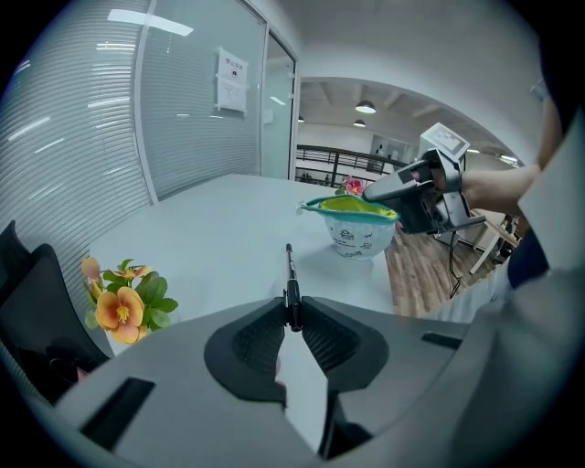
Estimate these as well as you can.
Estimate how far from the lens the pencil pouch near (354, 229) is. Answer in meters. Around 0.223 meters.
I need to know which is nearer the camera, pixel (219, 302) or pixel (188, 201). Pixel (219, 302), I think.
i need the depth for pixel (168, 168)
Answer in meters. Depth: 0.557 meters.
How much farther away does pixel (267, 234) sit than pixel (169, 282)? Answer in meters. by 0.160 meters
